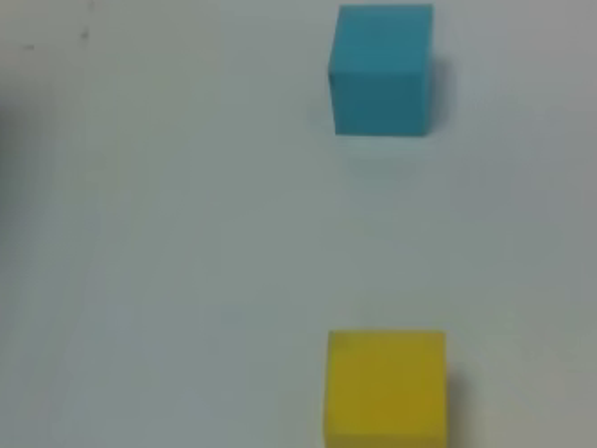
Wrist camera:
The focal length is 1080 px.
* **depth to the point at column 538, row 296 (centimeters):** 41.6
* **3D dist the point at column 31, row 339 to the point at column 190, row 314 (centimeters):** 6.7
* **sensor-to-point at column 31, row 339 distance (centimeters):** 43.3
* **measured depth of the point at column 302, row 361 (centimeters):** 41.0
